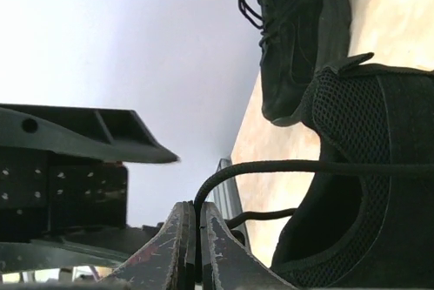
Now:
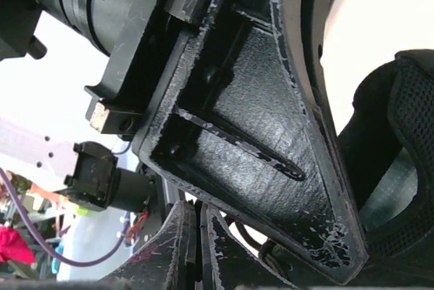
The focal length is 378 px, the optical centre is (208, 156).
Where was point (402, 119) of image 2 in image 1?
[321, 121]
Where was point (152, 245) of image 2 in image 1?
on the gripper
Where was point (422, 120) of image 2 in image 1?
[338, 118]
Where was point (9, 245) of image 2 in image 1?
out of view
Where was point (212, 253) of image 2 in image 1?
on the gripper
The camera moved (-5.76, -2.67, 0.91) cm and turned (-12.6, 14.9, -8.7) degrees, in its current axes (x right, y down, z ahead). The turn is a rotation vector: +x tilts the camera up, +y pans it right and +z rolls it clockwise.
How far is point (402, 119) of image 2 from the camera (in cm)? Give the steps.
In image 1: (321, 121)
Lens distortion: small
With the camera's turn undone = (321, 121) rotated by (12.6, -14.9, 8.7) degrees = (232, 48)
Disparity in x = 232 - 402 = -170 px
Pixels from centre = 232 - 208 = 24 px
Depth = (focal length * move right - pixels from centre * move ahead) / disparity = (378 * (-5.76) - 24 * 0.91) / (-170) = (-2177.28 - 21.84) / (-170) = -2199.12 / (-170) = 12.9 cm
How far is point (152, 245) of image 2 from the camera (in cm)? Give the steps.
In image 1: it moves with the camera, so can't triangulate
Estimated depth: about 9.7 cm
